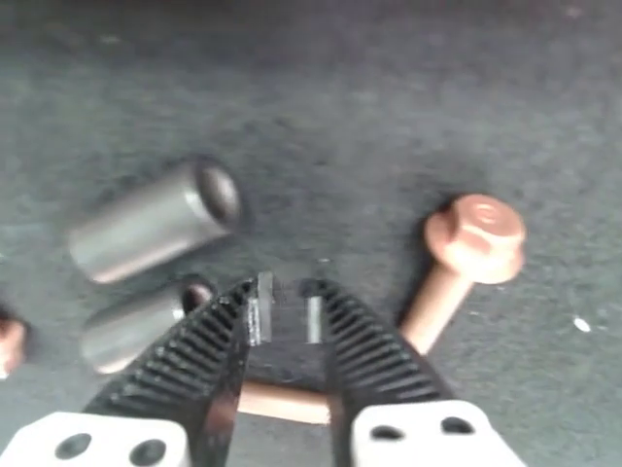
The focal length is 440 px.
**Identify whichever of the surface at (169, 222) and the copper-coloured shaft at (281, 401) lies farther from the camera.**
the copper-coloured shaft at (281, 401)

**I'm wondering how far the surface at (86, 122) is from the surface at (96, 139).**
4 millimeters

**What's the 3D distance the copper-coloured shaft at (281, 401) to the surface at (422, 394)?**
72 millimeters

